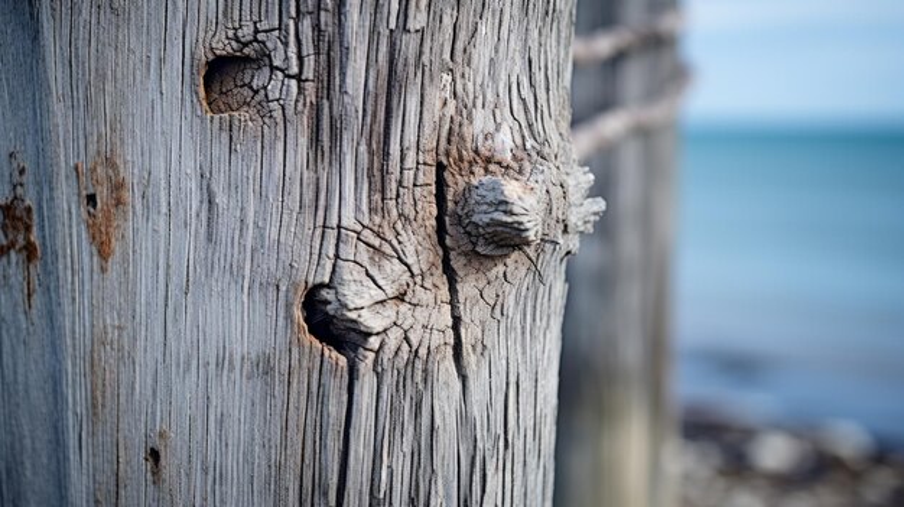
Q1. Give the depth of the protruding wood knot @ (501, 215) relative to the camera. In millimeters, please.
A1. 663 millimetres

Q2. So how far away from us is the spot at pixel (325, 16) in this picture? In millimeters, please.
A2. 653 millimetres

Q3. For this image, determine the depth of the dark hole in wood @ (319, 318). In millimeters, please.
A3. 678 millimetres

Q4. Estimate the distance from the camera to the spot at pixel (410, 367). In millimeters, please.
A4. 687 millimetres

Q5. How far into the scene is the spot at pixel (491, 267), counting from the camera? In millimeters, please.
A5. 697 millimetres

Q6. Please determine how far apart the dark hole in wood @ (319, 318) and the spot at pixel (158, 390) are. In millimeters, please.
A6. 91 millimetres

Q7. depth from camera for the spot at pixel (158, 390)
In millimeters, please.
A7. 697 millimetres

